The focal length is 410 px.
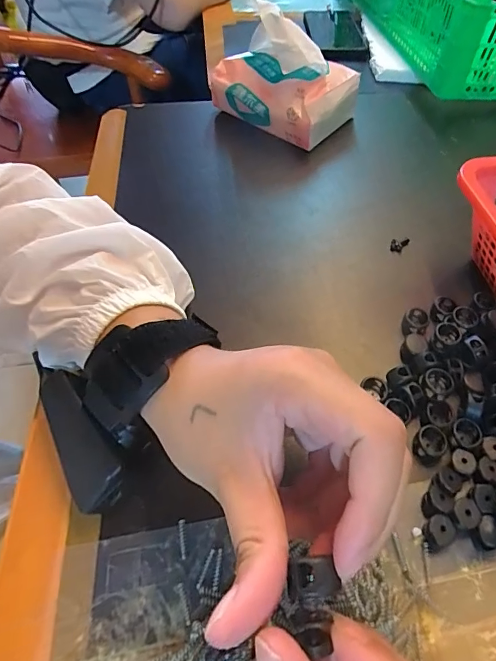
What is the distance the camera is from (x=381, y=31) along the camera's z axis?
0.54 metres

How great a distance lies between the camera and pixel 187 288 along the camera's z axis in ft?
0.94

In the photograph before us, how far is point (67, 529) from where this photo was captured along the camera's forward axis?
0.23 meters

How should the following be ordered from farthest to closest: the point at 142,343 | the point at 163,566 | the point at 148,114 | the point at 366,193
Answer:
the point at 148,114 → the point at 366,193 → the point at 163,566 → the point at 142,343

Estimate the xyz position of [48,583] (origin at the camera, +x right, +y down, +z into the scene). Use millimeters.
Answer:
(-88, 112, 221)

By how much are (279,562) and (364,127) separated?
1.430 ft

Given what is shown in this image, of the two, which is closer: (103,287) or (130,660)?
(130,660)

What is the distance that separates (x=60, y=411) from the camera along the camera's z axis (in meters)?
0.23

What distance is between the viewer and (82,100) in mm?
885

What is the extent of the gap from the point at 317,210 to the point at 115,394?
235 millimetres

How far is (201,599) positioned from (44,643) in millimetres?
66

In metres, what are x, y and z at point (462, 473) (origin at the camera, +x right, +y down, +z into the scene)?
(0.116, 0.074, 0.222)

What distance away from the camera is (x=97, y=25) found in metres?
0.74

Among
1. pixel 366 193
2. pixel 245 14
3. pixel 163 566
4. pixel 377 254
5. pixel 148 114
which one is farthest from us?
pixel 245 14

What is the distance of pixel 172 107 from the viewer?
17.70 inches

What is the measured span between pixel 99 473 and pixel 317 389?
12.3 centimetres

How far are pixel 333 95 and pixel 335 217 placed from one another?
0.15 metres

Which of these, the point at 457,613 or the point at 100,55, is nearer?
the point at 457,613

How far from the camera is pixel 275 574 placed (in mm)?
139

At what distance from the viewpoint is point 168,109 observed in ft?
1.45

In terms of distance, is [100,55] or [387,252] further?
[100,55]

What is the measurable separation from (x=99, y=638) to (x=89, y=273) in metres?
0.17

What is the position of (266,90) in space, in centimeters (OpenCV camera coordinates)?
(1.9, -24.6, 38.3)
